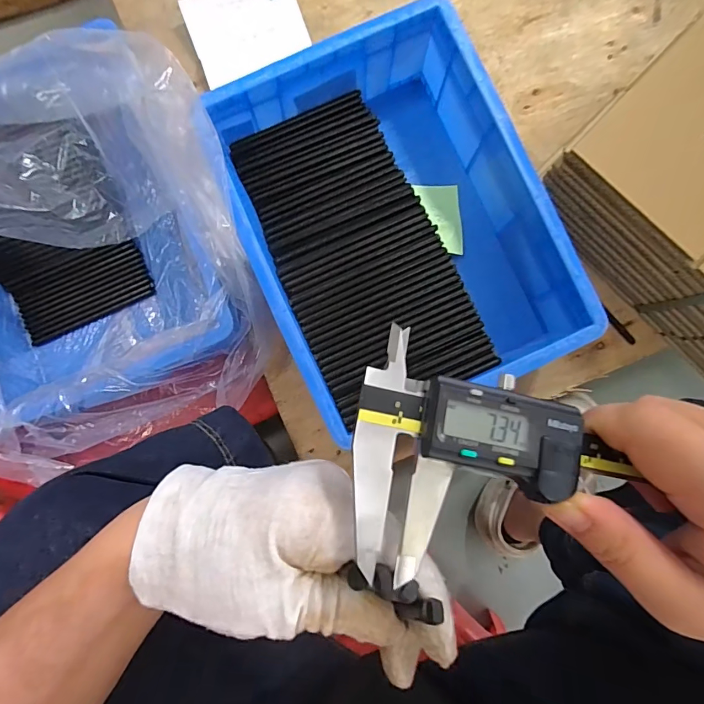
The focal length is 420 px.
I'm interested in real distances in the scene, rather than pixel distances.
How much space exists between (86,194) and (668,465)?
1.905 feet

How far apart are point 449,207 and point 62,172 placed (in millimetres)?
460

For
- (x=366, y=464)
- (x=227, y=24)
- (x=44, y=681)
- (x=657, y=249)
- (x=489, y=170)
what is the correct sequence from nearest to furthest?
(x=366, y=464) → (x=44, y=681) → (x=657, y=249) → (x=489, y=170) → (x=227, y=24)

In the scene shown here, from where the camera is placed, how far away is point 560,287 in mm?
460

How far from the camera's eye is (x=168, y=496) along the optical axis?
0.17 meters

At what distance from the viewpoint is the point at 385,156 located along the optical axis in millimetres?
513

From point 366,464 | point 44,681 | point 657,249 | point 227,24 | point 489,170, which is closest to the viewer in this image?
point 366,464

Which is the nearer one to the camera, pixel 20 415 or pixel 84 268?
pixel 20 415

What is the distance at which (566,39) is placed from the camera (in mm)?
578

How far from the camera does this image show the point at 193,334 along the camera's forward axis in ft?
1.45

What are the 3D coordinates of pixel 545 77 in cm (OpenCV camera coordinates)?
(26.1, -37.0, 57.4)

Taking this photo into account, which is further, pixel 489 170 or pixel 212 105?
pixel 489 170

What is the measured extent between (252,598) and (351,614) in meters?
0.04

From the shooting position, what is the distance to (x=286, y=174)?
51.7 centimetres

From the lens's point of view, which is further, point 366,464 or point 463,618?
point 463,618

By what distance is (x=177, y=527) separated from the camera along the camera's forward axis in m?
0.16

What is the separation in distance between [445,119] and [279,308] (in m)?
0.34

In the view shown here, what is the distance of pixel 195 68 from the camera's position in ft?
1.84

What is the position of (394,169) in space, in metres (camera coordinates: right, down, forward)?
(0.051, -0.219, 0.506)

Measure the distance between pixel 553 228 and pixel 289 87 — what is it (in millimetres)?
331

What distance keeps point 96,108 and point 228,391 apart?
1.073 feet

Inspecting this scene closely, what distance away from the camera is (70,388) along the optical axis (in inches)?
17.87

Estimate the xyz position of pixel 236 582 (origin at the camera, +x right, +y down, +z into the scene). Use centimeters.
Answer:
(-4.0, 7.9, 14.2)
